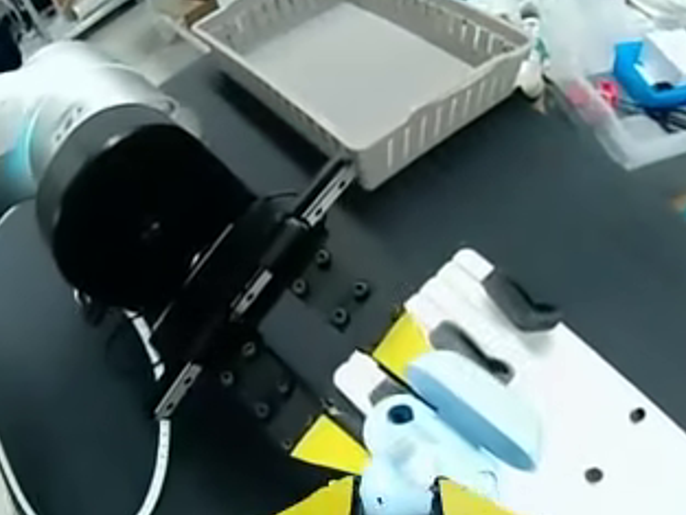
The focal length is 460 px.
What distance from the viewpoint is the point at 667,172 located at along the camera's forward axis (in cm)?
59.3

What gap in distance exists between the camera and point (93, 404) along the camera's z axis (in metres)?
0.381

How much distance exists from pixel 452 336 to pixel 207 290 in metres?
0.199

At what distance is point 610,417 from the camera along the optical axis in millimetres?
295

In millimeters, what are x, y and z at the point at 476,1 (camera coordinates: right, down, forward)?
(256, -540, 825)

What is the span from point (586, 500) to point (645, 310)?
0.176m

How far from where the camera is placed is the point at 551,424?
0.302m

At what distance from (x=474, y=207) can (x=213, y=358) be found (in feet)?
1.013

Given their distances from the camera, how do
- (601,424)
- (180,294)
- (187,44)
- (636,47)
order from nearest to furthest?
1. (180,294)
2. (601,424)
3. (636,47)
4. (187,44)

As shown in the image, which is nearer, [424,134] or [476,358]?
[476,358]

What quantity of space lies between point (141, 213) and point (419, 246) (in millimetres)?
291

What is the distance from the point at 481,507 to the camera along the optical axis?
0.302ft

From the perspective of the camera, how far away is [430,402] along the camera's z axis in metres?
0.133

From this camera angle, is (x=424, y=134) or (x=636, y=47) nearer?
(x=424, y=134)

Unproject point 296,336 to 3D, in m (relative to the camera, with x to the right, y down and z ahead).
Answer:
(-0.039, 0.065, 0.380)

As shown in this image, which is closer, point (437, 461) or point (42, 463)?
point (437, 461)

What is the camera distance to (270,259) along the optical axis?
17.5 cm

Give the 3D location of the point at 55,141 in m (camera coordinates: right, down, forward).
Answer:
(-0.159, -0.067, 0.214)

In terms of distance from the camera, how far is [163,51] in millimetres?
2008

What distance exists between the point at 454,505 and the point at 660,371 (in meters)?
0.324

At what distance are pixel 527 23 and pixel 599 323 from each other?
70.0 centimetres

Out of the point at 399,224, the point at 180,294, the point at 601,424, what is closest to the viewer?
the point at 180,294

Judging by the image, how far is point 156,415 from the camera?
18.5cm
